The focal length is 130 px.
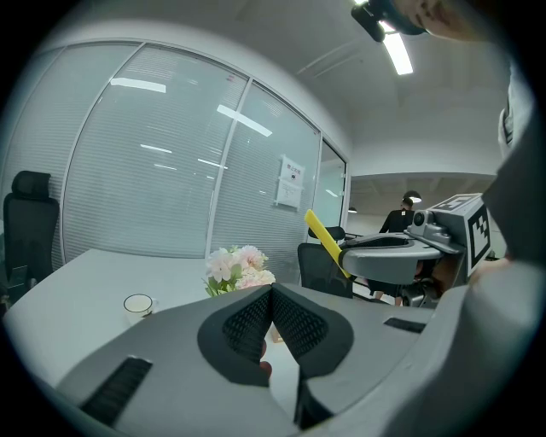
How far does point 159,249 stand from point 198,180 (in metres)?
0.527

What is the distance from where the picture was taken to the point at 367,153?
2.021 metres

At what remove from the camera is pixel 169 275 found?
509mm

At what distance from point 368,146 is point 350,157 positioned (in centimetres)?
46.9

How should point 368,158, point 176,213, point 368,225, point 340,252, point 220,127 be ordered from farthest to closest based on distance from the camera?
point 368,225 > point 368,158 > point 220,127 > point 176,213 > point 340,252

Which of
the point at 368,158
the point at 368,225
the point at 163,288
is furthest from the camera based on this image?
the point at 368,225

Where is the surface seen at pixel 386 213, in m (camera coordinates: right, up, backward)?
(4.157, 0.167, -3.889)

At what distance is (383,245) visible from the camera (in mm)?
138

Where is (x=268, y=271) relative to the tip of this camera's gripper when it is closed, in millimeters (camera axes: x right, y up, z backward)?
(-18, -38, -100)

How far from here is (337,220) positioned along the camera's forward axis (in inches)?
82.65

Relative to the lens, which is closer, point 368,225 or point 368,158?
point 368,158

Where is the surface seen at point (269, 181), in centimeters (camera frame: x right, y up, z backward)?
(-4.2, 33.2, -112.8)

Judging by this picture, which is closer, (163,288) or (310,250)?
(163,288)

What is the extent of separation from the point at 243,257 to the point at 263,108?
1357 mm

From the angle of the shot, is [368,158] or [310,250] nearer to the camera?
[310,250]

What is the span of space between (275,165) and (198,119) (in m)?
0.736

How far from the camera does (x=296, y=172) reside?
1.318 metres

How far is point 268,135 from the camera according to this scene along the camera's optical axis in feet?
3.514

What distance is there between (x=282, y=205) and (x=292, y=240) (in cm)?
40.2

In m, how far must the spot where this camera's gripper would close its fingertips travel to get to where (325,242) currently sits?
0.059

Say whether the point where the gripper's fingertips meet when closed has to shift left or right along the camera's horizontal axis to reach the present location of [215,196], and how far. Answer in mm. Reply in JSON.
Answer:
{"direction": "left", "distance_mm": 420}

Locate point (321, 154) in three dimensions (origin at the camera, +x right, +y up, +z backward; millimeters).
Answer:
(634, 863, -1565)

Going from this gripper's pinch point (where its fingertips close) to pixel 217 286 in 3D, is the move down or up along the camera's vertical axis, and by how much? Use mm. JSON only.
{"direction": "down", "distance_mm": 62}

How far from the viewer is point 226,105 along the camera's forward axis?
0.805 meters

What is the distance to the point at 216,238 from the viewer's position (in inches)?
35.10

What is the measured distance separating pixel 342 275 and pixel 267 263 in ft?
2.238

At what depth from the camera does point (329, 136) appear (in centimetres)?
170.5
